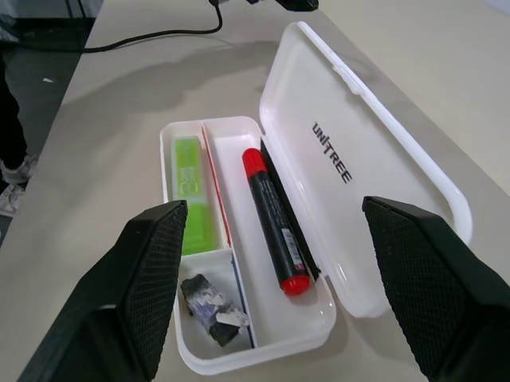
What distance separates the red marker from the camera?
Options: 36 cm | 66 cm | 119 cm | 20 cm
20 cm
